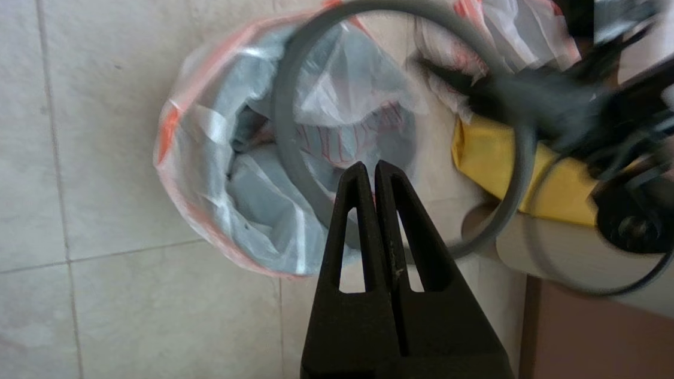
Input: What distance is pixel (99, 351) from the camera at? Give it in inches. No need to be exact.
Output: I'd estimate 21 in.
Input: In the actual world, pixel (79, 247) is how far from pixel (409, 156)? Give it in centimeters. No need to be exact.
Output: Just about 44 cm.
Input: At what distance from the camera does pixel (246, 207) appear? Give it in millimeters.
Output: 398 mm, roughly.
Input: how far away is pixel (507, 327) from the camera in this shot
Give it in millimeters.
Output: Its depth is about 1178 mm.
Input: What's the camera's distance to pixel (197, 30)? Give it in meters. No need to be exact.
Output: Its depth is about 0.57 m.
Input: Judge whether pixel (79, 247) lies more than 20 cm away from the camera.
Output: Yep
